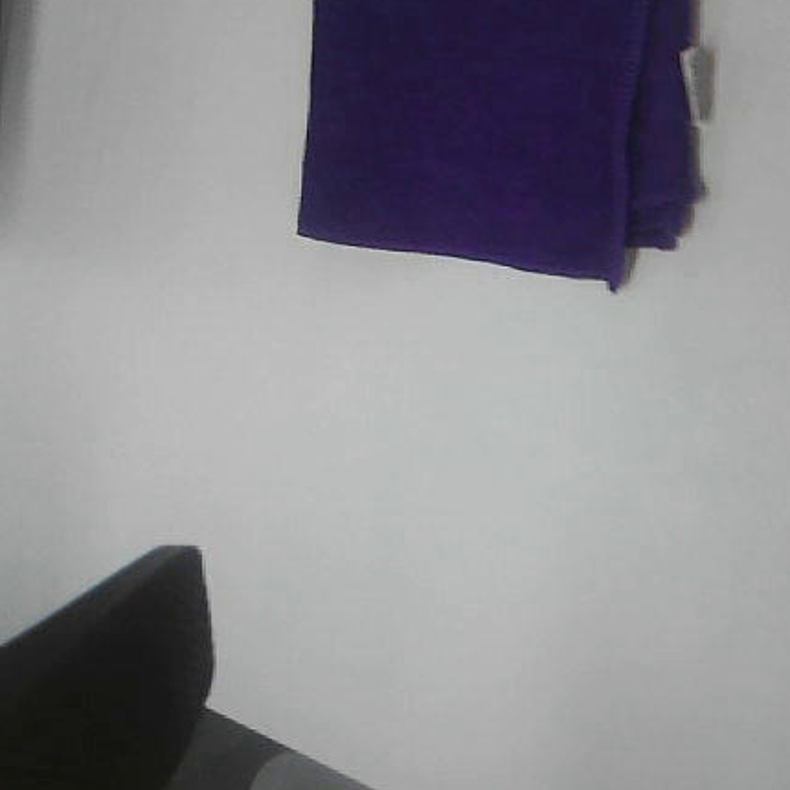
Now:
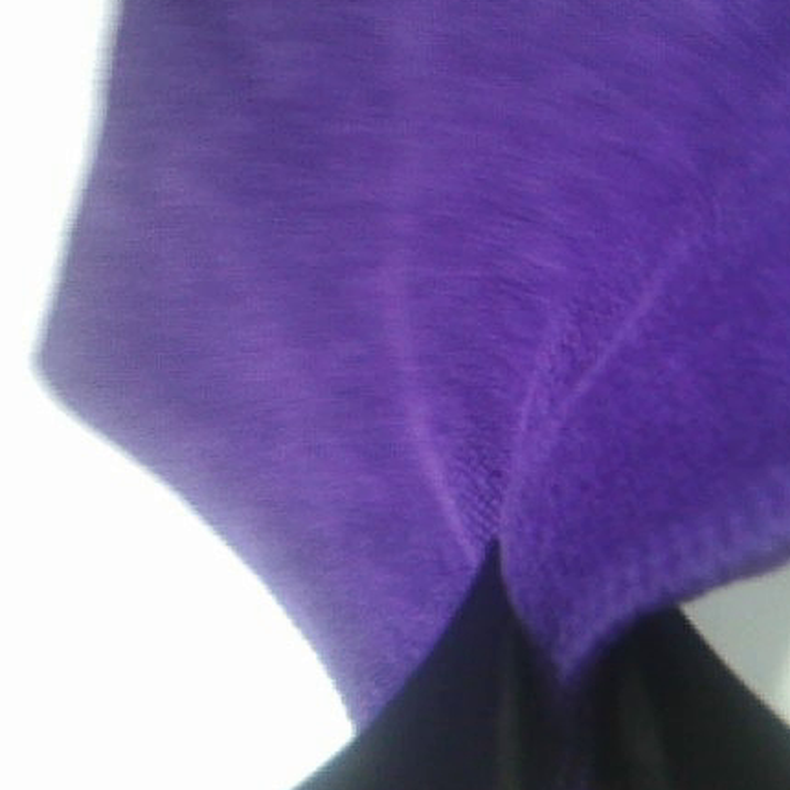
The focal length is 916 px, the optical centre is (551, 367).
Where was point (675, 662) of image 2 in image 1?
on the gripper
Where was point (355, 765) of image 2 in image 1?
on the gripper
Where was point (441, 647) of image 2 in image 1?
on the gripper
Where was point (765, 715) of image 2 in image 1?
on the gripper
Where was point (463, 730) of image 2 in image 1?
on the gripper
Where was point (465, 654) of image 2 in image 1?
on the gripper
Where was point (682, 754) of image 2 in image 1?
on the gripper
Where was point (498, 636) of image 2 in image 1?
on the gripper
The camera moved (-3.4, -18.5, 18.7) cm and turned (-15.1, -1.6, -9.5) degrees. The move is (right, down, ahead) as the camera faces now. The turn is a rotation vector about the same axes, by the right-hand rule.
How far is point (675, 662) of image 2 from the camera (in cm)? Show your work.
Match in image 1: it moves with the camera, so can't triangulate
Depth by eye ≈ 8.5 cm
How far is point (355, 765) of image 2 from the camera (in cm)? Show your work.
Match in image 1: it moves with the camera, so can't triangulate
Depth by eye ≈ 7.0 cm
